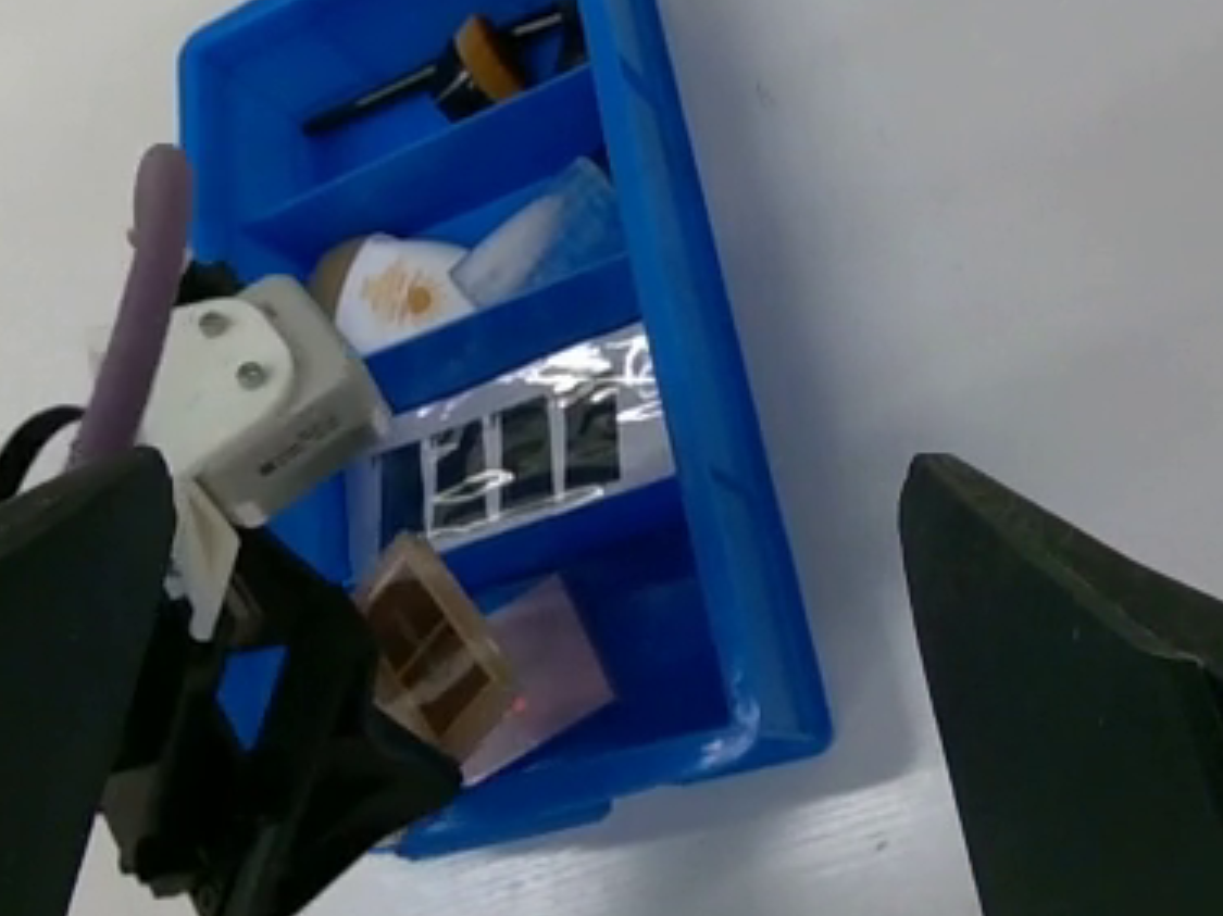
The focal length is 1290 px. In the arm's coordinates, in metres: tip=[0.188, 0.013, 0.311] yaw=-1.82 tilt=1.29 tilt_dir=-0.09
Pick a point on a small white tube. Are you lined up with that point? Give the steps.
Small white tube: at (552, 236)
Where the gripper would land if lowered straight down: (1029, 694)
Error right in the image ~ -0.143 m
Error up in the image ~ 0.167 m
Image right, in the arm's axes = (cos(yaw), sin(yaw)) = (cos(-1.82), sin(-1.82)) = (-0.247, -0.969)
Image up, in the arm's axes = (-sin(yaw), cos(yaw)) = (0.969, -0.247)
Move = error right * image right + error up * image up = -0.143 * (-0.247, -0.969) + 0.167 * (0.969, -0.247) = (0.197, 0.097) m
New position = tip + move = (0.188, 0.013) + (0.197, 0.097) = (0.385, 0.110) m
Length of the move = sqrt(0.197**2 + 0.097**2) = 0.220 m
Lined up (within 0.02 m)? 0.220 >= 0.02, so no
